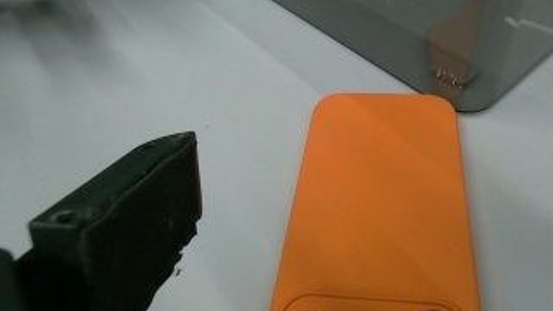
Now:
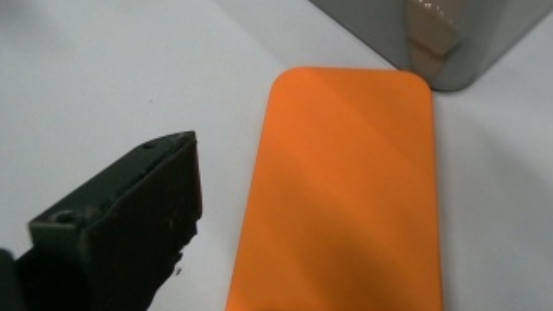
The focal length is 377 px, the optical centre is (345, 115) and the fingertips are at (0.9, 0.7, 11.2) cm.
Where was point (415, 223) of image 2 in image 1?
[447, 216]
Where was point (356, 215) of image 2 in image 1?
[393, 210]
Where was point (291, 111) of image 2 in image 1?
[331, 128]
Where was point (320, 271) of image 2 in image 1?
[361, 257]
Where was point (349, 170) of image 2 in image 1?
[385, 174]
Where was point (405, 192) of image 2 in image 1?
[437, 192]
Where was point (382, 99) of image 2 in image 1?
[412, 116]
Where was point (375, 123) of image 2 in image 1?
[407, 136]
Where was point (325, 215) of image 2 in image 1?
[364, 211]
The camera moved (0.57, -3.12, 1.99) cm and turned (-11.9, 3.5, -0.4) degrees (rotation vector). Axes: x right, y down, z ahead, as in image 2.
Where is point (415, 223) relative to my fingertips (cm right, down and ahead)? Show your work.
Same point in image 1: (447, 216)
Lens distortion: small
Without the rotation = (447, 216) rotated by (11.9, -3.5, 0.4) degrees = (419, 135)
Shift in y = 135 - 223 = -88 px
Pixels from centre = 135 - 115 = 20 px
Depth = (focal length * move down - pixels from centre * move ahead) / shift = (377 * (-3.12) - 20 * 1.99) / (-88) = (-1176.24 - 39.8) / (-88) = -1216.04 / (-88) = 13.8 cm
Right of the camera = (x - centre x) * depth / focal length = (415 - 345) * 13.8 / 377 = 2.6 cm
Down from the camera = (y - centre y) * depth / focal length = (223 - 115) * 13.8 / 377 = 4.0 cm
Offset = (right, down, depth) - fingertips = (2.6, 4.0, 13.8) - (0.9, 0.7, 11.2) = (1.7, 3.3, 2.6) cm
Between the fingers? no
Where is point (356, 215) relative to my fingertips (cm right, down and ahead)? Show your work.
Same point in image 1: (393, 210)
Lens distortion: small
Without the rotation = (393, 210) rotated by (11.9, -3.5, 0.4) degrees = (368, 130)
Shift in y = 130 - 215 = -85 px
Pixels from centre = 130 - 115 = 15 px
Depth = (focal length * move down - pixels from centre * move ahead) / shift = (377 * (-3.12) - 15 * 1.99) / (-85) = (-1176.24 - 29.85) / (-85) = -1206.09 / (-85) = 14.2 cm
Right of the camera = (x - centre x) * depth / focal length = (356 - 345) * 14.2 / 377 = 0.4 cm
Down from the camera = (y - centre y) * depth / focal length = (215 - 115) * 14.2 / 377 = 3.8 cm
Offset = (right, down, depth) - fingertips = (0.4, 3.8, 14.2) - (0.9, 0.7, 11.2) = (-0.5, 3.1, 3.0) cm
Between the fingers? no
